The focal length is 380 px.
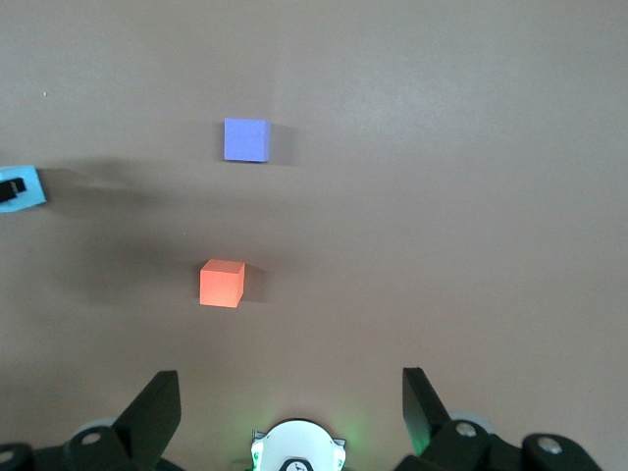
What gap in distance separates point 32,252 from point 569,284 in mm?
958

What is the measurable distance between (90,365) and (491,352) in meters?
0.765

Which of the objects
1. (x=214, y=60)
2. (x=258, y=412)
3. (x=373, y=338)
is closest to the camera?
(x=214, y=60)

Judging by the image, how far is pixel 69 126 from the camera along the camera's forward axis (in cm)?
62.2

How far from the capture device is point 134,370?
28.84 inches

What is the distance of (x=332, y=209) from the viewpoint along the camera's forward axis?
64.3 centimetres

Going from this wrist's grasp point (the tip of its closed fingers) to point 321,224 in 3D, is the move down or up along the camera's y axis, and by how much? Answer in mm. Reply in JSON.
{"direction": "up", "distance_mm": 82}

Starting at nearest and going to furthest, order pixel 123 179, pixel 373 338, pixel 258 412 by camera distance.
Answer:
1. pixel 123 179
2. pixel 373 338
3. pixel 258 412

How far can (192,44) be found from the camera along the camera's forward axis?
0.585m

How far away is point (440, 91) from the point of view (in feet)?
1.938

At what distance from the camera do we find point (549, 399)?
0.721 metres

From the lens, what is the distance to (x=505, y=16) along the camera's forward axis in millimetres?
561

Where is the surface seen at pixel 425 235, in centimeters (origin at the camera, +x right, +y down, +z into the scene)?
(18.6, -0.3, 64.9)

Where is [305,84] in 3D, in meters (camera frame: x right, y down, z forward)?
(-0.017, -0.239, 0.595)

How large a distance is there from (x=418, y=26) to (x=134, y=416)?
62.3cm

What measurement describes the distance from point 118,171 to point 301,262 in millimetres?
348

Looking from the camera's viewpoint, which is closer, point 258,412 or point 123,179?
point 123,179

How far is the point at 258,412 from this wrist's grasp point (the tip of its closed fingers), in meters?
0.659

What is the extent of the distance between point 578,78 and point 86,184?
2.672 ft

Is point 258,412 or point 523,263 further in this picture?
point 258,412

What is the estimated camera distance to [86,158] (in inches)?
24.97

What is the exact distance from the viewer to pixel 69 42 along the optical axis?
1.935ft

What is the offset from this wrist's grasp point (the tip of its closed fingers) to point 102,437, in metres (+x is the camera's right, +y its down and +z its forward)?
(-0.048, -0.005, -0.061)

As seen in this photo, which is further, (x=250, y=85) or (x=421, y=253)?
(x=421, y=253)

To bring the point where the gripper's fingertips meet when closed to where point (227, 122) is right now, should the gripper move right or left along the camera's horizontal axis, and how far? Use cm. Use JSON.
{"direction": "left", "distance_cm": 12.1}

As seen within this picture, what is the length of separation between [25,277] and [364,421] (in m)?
0.696

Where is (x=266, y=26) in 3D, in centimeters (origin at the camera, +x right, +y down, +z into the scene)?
(-7.6, -32.2, 57.5)
